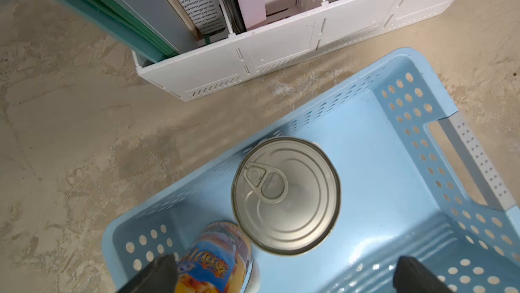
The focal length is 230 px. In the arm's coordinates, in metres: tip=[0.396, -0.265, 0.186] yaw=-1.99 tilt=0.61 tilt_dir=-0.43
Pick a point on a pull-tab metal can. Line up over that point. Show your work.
Pull-tab metal can: pixel (286, 195)
Spot straight below the gripper: (288, 232)
Offset right in the picture ~ -0.001 m
Offset up in the picture ~ 0.022 m
Picture right, in the arm's axes = (cos(yaw), sin(yaw)) = (cos(-1.99), sin(-1.99)) = (-0.407, -0.913)
Picture up, in the arm's axes = (-sin(yaw), cos(yaw)) = (0.913, -0.407)
Move = offset right * picture right + offset up * picture up = -0.001 * (-0.407, -0.913) + 0.022 * (0.913, -0.407) = (0.020, -0.008) m
Target = tip + move = (0.396, -0.265) + (0.020, -0.008) = (0.416, -0.273) m
Distance to move = sqrt(0.020**2 + (-0.008)**2) = 0.022 m
Already lined up (within 0.02 m)? 0.022 >= 0.02, so no
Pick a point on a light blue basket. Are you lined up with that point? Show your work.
Light blue basket: pixel (469, 157)
Spot straight below the gripper: (288, 232)
Offset right in the picture ~ 0.146 m
Offset up in the picture ~ 0.046 m
Picture right, in the arm's axes = (cos(yaw), sin(yaw)) = (cos(-1.99), sin(-1.99)) = (-0.407, -0.913)
Picture up, in the arm's axes = (-sin(yaw), cos(yaw)) = (0.913, -0.407)
Move = offset right * picture right + offset up * picture up = 0.146 * (-0.407, -0.913) + 0.046 * (0.913, -0.407) = (-0.017, -0.152) m
Target = tip + move = (0.396, -0.265) + (-0.017, -0.152) = (0.379, -0.417) m
Distance to move = sqrt((-0.017)**2 + (-0.152)**2) = 0.153 m
Lined up (within 0.02 m)? 0.153 >= 0.02, so no
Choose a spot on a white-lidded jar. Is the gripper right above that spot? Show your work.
White-lidded jar: pixel (211, 279)
Spot straight below the gripper: (288, 232)
Offset right in the picture ~ -0.051 m
Offset up in the picture ~ -0.030 m
Picture right, in the arm's axes = (cos(yaw), sin(yaw)) = (cos(-1.99), sin(-1.99)) = (-0.407, -0.913)
Picture up, in the arm's axes = (-sin(yaw), cos(yaw)) = (0.913, -0.407)
Move = offset right * picture right + offset up * picture up = -0.051 * (-0.407, -0.913) + (-0.030) * (0.913, -0.407) = (-0.007, 0.059) m
Target = tip + move = (0.396, -0.265) + (-0.007, 0.059) = (0.389, -0.206) m
Distance to move = sqrt((-0.007)**2 + 0.059**2) = 0.059 m
Lined up (within 0.02 m)? 0.059 >= 0.02, so no
